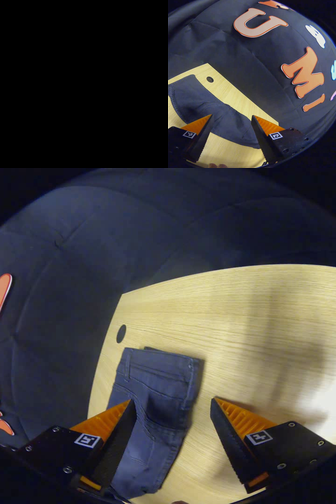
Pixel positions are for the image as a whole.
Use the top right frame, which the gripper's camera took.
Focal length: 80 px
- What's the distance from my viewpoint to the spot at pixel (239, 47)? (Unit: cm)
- About 46.5 centimeters.
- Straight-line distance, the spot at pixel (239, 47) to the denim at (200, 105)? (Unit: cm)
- About 48.4 centimeters, straight-line.
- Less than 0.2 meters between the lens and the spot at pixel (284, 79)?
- No.
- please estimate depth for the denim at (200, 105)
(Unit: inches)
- It's about 11.9 inches away.
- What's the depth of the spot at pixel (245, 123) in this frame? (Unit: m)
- Roughly 0.453 meters from the viewpoint.
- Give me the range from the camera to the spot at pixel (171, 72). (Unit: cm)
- About 39.2 centimeters from the camera.
